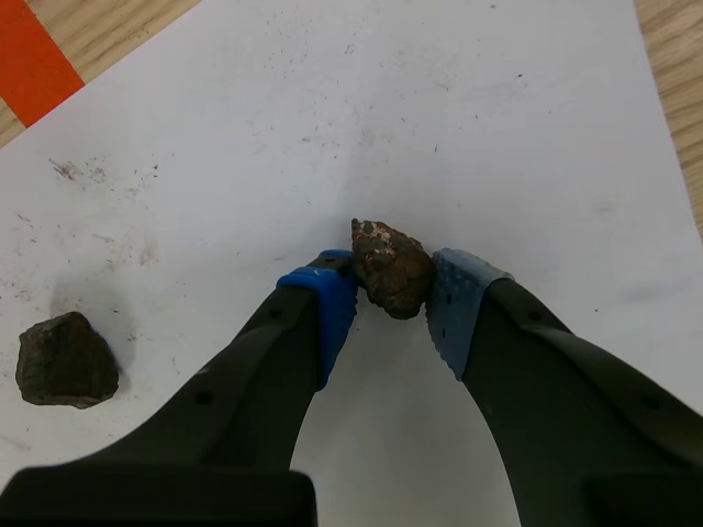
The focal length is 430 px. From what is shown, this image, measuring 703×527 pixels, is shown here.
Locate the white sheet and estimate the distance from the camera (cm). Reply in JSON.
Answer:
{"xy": [494, 110], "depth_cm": 10.1}

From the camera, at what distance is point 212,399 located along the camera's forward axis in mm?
76

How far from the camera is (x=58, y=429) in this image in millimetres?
142

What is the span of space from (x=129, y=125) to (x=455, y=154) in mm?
80

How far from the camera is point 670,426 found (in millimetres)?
67

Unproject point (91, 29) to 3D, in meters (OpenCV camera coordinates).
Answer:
(-0.059, -0.055, 0.096)

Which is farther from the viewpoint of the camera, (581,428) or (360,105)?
(360,105)

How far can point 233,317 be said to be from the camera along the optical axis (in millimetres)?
124

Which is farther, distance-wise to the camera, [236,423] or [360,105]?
[360,105]

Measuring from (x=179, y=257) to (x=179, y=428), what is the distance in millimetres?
59

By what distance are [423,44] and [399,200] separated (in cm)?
3.6

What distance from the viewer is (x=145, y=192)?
11.0 cm

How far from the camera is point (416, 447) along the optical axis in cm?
14.1

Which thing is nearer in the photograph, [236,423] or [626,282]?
[236,423]

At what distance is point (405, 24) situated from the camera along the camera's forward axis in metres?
0.09

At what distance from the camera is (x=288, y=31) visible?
95 millimetres

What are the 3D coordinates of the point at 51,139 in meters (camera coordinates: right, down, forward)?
(-0.075, -0.033, 0.106)

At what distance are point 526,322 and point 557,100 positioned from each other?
2.04 inches
